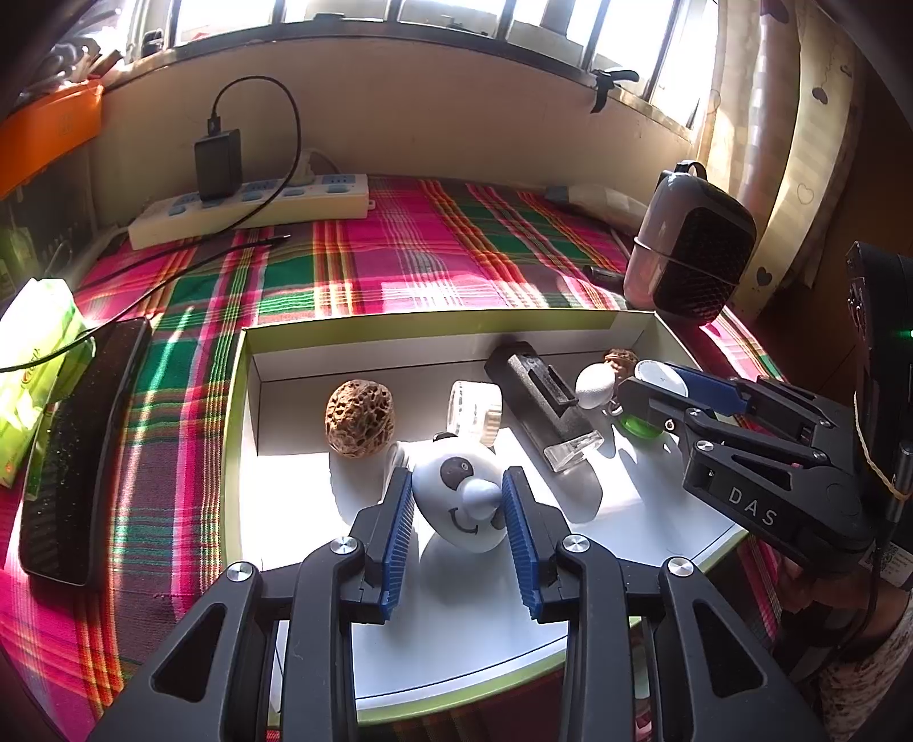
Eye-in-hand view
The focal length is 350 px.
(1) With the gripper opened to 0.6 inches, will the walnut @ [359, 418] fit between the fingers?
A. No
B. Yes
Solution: A.
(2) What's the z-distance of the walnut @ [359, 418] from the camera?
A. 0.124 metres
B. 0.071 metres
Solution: A.
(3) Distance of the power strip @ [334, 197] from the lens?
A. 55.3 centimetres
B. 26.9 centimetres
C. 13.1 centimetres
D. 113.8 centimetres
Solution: B.
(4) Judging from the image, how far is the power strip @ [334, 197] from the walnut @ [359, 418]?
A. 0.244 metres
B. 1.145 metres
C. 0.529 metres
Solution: A.
